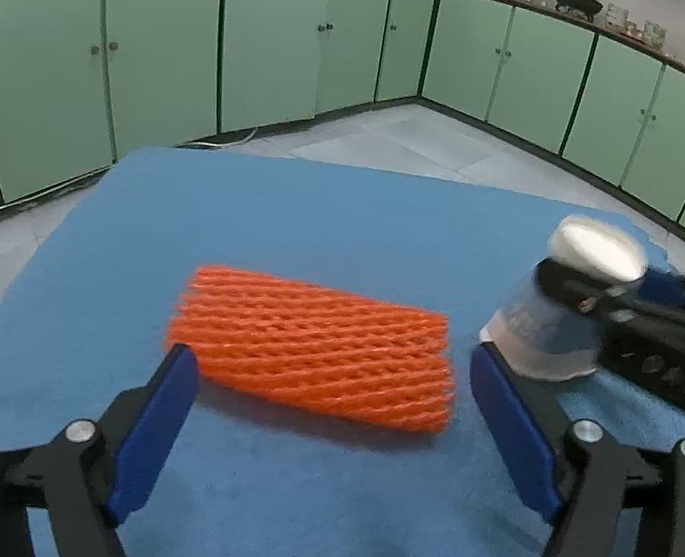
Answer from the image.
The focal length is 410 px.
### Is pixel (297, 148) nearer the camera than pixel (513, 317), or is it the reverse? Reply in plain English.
pixel (513, 317)

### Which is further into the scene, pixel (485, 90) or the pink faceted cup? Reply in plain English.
I don't see a pink faceted cup.

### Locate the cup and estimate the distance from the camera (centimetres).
(565, 321), 16.2 cm

